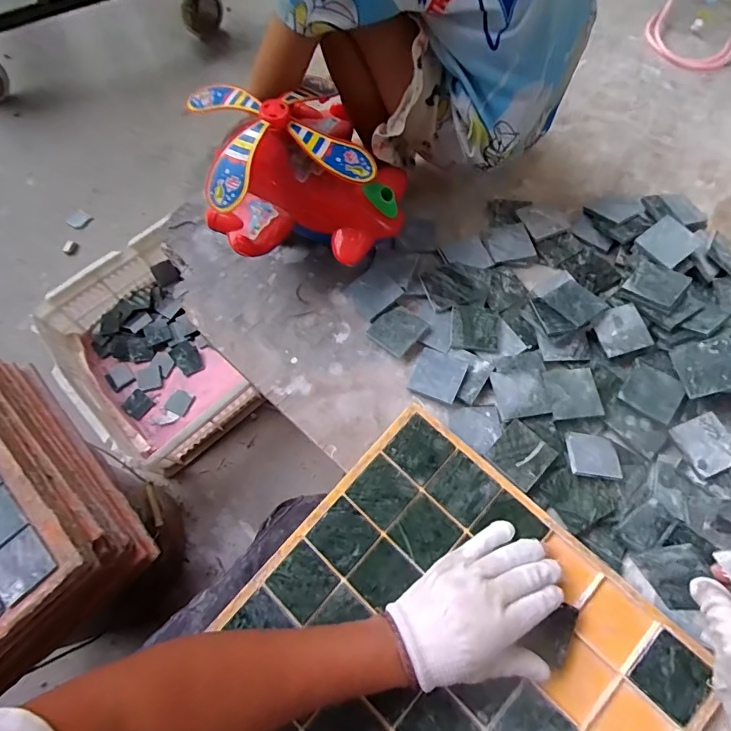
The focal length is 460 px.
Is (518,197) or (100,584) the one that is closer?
(100,584)

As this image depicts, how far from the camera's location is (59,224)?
0.910 metres

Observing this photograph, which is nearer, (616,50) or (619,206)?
(619,206)

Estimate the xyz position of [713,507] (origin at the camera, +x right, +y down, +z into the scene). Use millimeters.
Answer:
(294, 120, 390)

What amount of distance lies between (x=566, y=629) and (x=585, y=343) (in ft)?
0.860

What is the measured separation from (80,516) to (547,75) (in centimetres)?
59.4

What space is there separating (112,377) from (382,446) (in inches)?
25.03

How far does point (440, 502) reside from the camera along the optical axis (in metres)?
0.415

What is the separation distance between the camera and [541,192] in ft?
1.847

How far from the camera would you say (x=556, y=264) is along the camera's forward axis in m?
0.517

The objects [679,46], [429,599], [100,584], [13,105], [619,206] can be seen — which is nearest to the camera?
[429,599]

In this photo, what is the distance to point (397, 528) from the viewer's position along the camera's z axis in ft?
1.351

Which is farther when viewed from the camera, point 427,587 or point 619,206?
point 619,206

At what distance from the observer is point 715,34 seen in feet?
2.113

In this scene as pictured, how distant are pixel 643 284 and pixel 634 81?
0.361 metres

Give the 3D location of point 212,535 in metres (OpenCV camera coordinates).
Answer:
(-0.272, 0.301, 0.819)

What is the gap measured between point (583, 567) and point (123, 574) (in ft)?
1.466

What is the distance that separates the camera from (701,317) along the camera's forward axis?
45.2 centimetres

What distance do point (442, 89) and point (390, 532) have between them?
15.70 inches

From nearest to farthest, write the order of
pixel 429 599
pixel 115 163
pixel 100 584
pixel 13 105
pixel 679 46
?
pixel 429 599 < pixel 100 584 < pixel 679 46 < pixel 13 105 < pixel 115 163

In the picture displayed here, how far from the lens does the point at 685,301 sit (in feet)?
1.513

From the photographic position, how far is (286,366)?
478 mm

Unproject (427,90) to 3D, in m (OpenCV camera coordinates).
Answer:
(0.055, -0.244, 0.410)
